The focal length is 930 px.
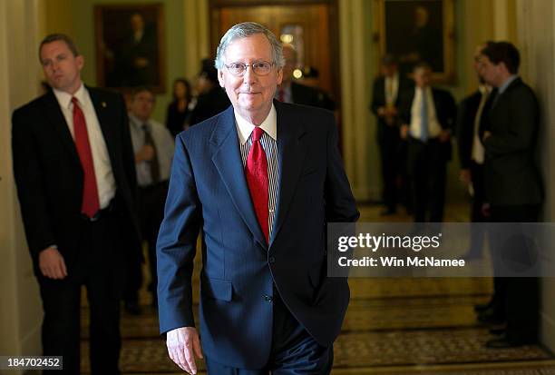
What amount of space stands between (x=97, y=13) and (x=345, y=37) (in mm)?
3440

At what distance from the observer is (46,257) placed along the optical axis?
4.21 metres

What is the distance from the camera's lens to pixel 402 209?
12.0m

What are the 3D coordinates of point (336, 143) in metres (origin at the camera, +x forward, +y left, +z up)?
(2.87, -0.18, 0.13)

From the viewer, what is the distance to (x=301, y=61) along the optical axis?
1336 cm

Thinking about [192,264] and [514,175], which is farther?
[514,175]

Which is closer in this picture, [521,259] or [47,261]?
[47,261]

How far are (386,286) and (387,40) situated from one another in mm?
6097

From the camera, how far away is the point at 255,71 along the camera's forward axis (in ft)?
8.56

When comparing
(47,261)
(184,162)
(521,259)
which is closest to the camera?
(184,162)

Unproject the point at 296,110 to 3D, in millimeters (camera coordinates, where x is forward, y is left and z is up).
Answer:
(2840, -57, 236)

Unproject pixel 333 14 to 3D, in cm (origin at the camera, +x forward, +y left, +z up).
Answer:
(1304, -78, 242)

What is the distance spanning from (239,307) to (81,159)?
1.84 m

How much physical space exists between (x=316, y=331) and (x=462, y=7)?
10.7 meters

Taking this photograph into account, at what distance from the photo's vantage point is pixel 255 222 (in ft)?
8.79

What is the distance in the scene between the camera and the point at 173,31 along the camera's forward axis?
42.4ft

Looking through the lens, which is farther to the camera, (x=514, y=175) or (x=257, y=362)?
(x=514, y=175)

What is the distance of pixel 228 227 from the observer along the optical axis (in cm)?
271

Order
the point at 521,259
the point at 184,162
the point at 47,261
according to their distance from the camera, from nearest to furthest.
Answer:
the point at 184,162, the point at 47,261, the point at 521,259

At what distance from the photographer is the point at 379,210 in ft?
39.6

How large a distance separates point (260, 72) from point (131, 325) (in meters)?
4.10

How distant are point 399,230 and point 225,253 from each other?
6.74 feet

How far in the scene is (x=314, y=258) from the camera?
9.15ft
